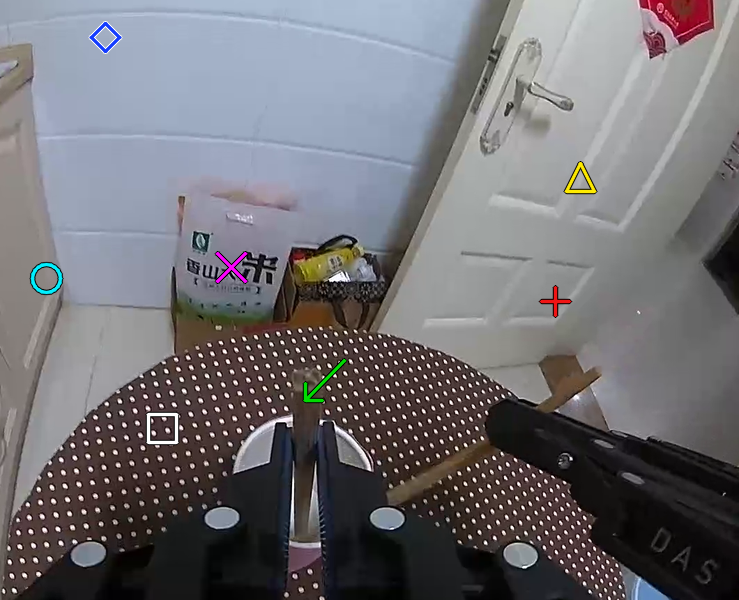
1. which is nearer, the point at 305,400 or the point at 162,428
the point at 305,400
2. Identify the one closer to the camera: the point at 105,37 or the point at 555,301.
the point at 105,37
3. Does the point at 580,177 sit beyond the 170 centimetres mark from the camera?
no
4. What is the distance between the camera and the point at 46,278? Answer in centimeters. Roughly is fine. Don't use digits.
eighty-five centimetres
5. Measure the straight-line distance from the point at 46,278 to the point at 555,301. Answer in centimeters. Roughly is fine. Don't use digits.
one hundred forty-two centimetres
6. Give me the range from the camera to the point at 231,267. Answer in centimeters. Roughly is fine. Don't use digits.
ninety centimetres
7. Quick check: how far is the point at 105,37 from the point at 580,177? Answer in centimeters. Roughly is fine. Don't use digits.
one hundred three centimetres
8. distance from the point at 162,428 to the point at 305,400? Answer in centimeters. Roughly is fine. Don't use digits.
twenty-two centimetres
